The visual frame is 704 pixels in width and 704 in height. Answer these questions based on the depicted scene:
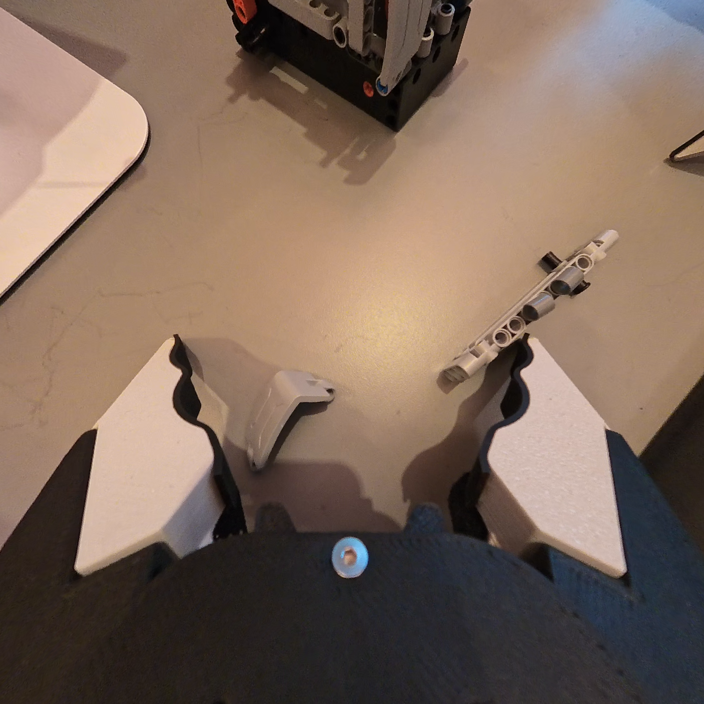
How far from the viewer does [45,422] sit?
5.25 inches

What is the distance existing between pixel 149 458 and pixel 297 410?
0.069 m

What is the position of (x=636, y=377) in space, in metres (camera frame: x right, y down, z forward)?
(0.131, 0.012, 0.136)

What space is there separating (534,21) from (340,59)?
0.125m

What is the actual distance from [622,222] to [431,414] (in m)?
0.139

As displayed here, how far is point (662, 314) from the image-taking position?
0.141m

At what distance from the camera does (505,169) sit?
6.13 inches

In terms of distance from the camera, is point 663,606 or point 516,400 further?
point 516,400

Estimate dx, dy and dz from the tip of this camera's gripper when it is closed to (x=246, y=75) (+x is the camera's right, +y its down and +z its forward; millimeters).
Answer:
(-59, -140, 15)

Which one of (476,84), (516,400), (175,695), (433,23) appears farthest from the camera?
(476,84)

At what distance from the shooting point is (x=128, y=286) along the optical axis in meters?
0.145

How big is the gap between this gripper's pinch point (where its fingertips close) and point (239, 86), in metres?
0.148

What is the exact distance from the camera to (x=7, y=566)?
0.052 metres

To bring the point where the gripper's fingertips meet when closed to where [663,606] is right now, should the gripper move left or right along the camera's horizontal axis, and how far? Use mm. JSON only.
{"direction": "right", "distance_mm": 49}

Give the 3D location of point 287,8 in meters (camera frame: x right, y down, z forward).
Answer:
(-0.028, -0.151, 0.130)

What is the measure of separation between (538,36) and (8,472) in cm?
35.1

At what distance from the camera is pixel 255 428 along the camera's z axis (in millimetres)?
123

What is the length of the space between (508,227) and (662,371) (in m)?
0.098

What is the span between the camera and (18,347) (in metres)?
0.139

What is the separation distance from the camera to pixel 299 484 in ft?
0.422

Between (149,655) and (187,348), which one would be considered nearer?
(149,655)

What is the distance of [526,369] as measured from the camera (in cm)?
9.9

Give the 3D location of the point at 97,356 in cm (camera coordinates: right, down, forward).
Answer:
(-11.9, 0.2, 13.9)

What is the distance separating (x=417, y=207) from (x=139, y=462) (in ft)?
0.507

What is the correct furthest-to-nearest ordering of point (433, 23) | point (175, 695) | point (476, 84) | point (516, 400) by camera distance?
point (476, 84) > point (433, 23) > point (516, 400) > point (175, 695)

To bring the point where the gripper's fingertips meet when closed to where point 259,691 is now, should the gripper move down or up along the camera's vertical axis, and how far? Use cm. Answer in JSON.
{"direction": "down", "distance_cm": 5.8}

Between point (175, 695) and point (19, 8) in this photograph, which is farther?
point (19, 8)
